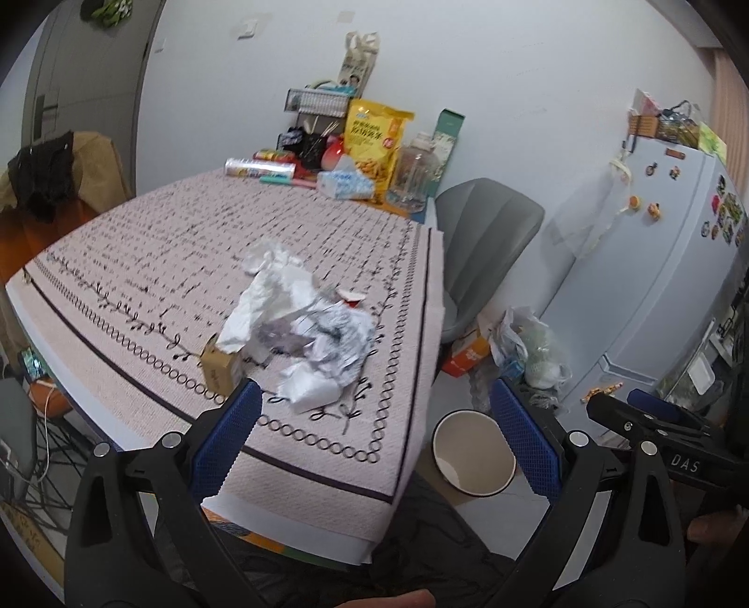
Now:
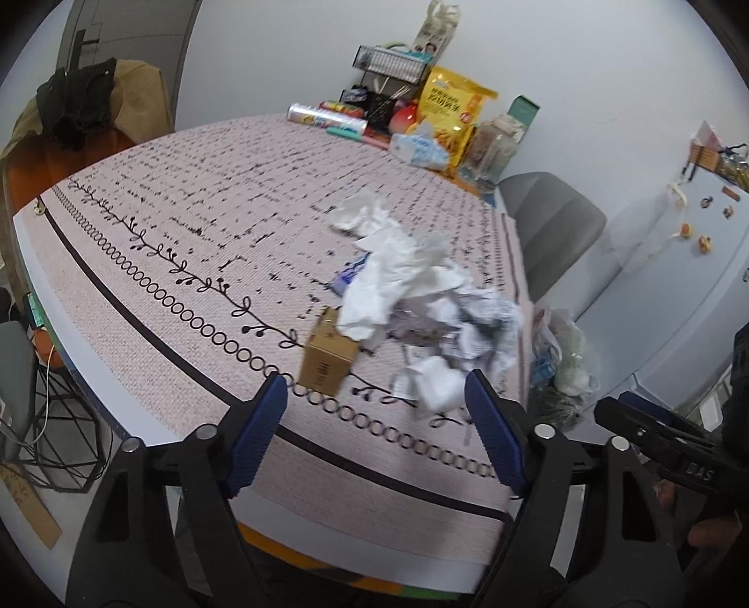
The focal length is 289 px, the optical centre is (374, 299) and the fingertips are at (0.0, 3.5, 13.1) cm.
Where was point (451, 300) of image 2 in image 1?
[308, 317]
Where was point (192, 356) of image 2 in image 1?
[140, 377]
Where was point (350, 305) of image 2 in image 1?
[226, 330]
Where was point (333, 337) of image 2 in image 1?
[215, 352]
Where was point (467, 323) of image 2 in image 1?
[321, 333]
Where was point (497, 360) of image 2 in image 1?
[341, 359]
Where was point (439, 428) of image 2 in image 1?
[318, 420]
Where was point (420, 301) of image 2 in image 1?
[285, 321]
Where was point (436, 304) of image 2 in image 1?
[296, 321]
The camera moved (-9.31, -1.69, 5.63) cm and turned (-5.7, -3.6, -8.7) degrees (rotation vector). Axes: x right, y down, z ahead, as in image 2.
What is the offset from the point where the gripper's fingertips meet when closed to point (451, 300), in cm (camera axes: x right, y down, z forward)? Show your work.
Same point in image 1: (308, 317)
Lens distortion: small
With the camera's turn undone = (308, 317) rotated by (5.7, 3.6, 8.7) degrees = (327, 280)
Shift in x = 327 − 451 = -124 px
Pixels from centre = 327 − 374 = -47 px
Depth = (focal length × move right − pixels from centre × move ahead) / shift = (289 × (-9.31) − (-47) × 5.63) / (-124) = (-2690.59 − (-264.61)) / (-124) = -2425.98 / (-124) = 19.6 cm
Right of the camera = (x − centre x) × depth / focal length = (451 − 374) × 19.6 / 289 = 5.2 cm
Down from the camera = (y − centre y) × depth / focal length = (300 − 299) × 19.6 / 289 = 0.1 cm
From the fingertips = (right, down, depth) − fingertips = (5.2, 0.1, 19.6) − (0.0, 3.5, 13.1) = (5.2, -3.4, 6.5) cm
Would closing now pinch that exact spot? no
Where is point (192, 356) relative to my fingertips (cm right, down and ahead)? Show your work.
Same point in image 1: (140, 377)
Lens distortion: too large to triangulate
Depth ≈ 15.6 cm
Right of the camera ≈ -11.7 cm
Down from the camera ≈ 3.7 cm
From the fingertips = (right, down, depth) − fingertips = (-11.7, 3.7, 15.6) − (0.0, 3.5, 13.1) = (-11.7, 0.2, 2.5) cm
Would closing now pinch that exact spot? no
